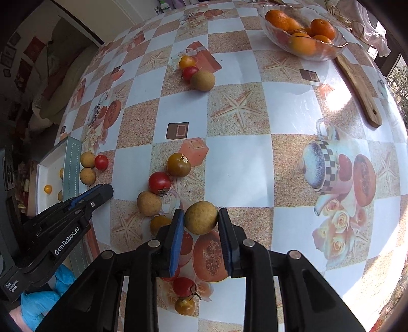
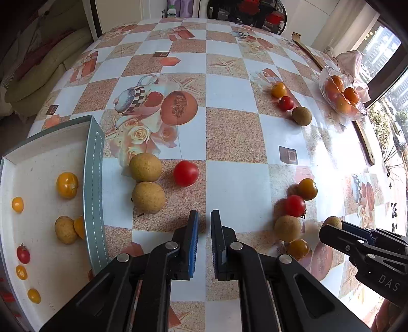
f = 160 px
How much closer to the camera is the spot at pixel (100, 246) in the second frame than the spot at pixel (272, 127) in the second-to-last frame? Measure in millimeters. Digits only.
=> 36
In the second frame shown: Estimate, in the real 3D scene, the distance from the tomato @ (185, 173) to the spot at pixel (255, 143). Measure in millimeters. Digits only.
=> 83
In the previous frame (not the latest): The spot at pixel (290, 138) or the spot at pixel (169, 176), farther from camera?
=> spot at pixel (169, 176)
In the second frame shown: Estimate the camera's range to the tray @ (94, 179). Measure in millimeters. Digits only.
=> 112
